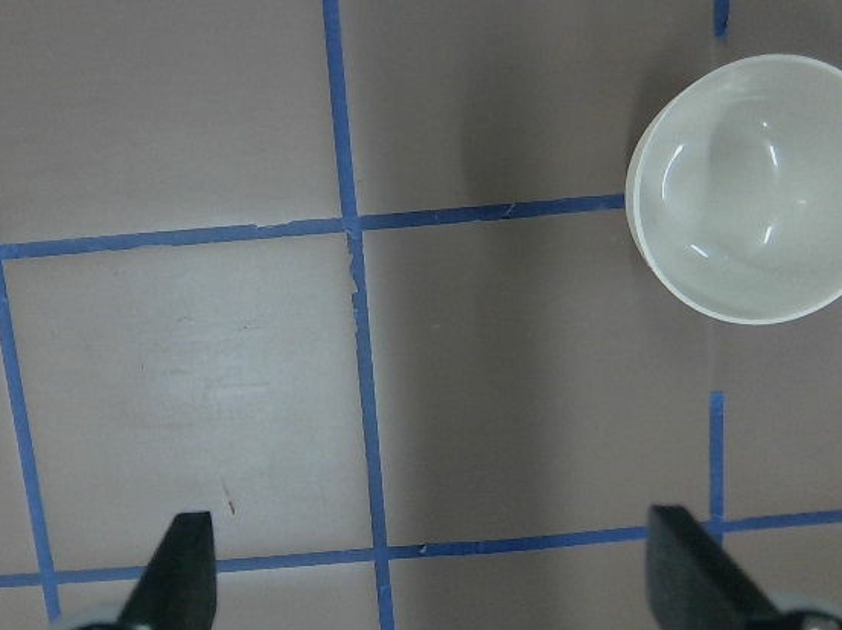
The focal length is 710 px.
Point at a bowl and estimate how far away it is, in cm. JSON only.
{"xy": [740, 172], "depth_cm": 45.7}
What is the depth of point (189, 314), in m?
0.473
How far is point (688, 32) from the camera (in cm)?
44.5
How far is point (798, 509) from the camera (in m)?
0.500
